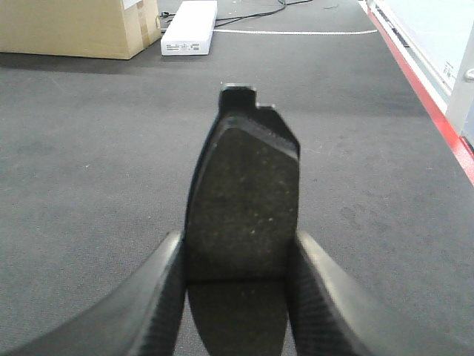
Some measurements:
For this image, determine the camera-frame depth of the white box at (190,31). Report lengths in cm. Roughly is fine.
That's 113 cm.
